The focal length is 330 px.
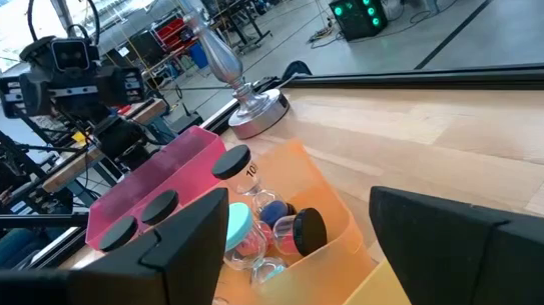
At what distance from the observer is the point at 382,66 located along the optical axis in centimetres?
267.9

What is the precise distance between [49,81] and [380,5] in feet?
11.69

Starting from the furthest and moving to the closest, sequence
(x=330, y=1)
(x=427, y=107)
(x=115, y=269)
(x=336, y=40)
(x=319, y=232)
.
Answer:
(x=336, y=40) → (x=330, y=1) → (x=427, y=107) → (x=319, y=232) → (x=115, y=269)

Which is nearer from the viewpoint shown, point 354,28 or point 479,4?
point 479,4

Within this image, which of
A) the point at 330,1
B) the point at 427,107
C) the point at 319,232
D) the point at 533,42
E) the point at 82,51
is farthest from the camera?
the point at 330,1

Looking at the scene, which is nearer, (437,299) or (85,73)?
(437,299)

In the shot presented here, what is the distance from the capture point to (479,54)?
6.628 ft

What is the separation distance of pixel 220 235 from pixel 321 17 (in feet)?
16.89

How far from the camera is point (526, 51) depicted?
5.877ft

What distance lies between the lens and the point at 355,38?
11.833 feet

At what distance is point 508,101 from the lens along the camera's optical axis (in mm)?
332

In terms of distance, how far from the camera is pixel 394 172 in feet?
1.13

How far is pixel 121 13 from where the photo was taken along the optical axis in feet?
13.62

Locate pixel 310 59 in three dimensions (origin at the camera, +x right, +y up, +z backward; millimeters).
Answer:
(467, 1143, -3972)

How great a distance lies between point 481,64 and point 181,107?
372.7 centimetres

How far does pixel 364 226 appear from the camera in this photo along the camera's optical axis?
307 mm

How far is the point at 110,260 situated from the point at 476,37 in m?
2.71

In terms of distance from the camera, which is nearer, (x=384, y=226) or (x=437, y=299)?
(x=437, y=299)

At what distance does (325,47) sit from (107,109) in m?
3.80

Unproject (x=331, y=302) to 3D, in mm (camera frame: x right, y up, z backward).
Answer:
(45, -114, -249)

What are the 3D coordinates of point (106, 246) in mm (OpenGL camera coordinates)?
(-169, -96, -333)

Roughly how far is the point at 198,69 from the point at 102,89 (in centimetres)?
534.6

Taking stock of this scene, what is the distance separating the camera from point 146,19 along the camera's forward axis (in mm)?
4303
